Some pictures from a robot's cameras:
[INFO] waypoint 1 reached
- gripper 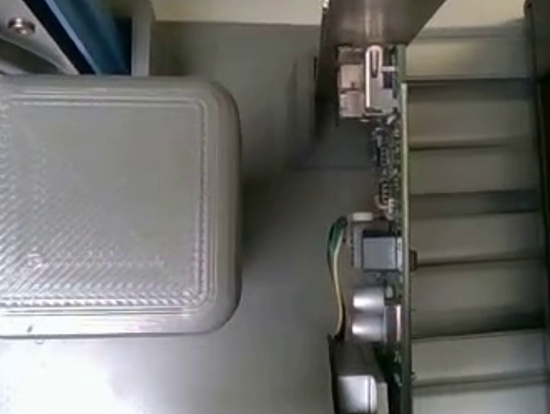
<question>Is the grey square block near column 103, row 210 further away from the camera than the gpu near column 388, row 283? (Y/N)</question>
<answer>N.</answer>
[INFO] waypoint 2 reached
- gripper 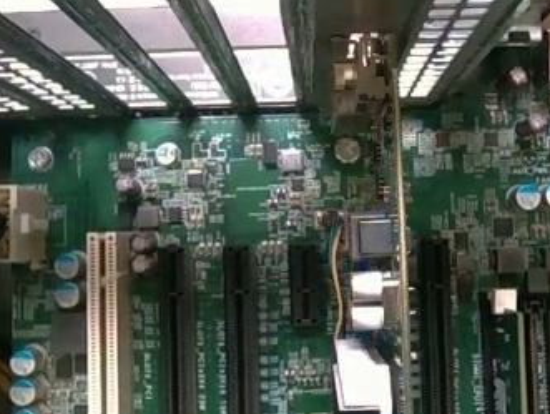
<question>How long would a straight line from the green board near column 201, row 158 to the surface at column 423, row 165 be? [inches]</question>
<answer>About 2.8 inches.</answer>
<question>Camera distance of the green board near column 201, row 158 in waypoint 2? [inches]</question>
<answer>About 8.5 inches.</answer>
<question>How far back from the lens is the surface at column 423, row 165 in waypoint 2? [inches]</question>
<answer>About 8.3 inches.</answer>
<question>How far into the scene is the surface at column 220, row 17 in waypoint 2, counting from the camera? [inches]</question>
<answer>About 5.3 inches.</answer>
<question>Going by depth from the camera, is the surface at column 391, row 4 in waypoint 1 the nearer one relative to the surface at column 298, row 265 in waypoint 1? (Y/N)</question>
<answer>Y.</answer>
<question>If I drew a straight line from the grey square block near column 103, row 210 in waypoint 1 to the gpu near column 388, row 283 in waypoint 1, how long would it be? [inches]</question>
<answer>About 3.0 inches.</answer>
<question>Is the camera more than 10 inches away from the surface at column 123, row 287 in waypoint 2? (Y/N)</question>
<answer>N.</answer>
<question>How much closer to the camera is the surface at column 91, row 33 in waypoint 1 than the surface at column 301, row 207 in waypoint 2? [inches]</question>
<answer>2.5 inches.</answer>
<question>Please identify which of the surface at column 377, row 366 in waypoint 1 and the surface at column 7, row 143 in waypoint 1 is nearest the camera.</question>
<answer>The surface at column 7, row 143 in waypoint 1.</answer>
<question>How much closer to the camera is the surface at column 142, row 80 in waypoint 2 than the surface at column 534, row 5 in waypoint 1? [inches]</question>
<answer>1.3 inches.</answer>
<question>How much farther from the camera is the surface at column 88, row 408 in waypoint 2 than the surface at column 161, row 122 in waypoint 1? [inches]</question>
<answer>5.2 inches.</answer>
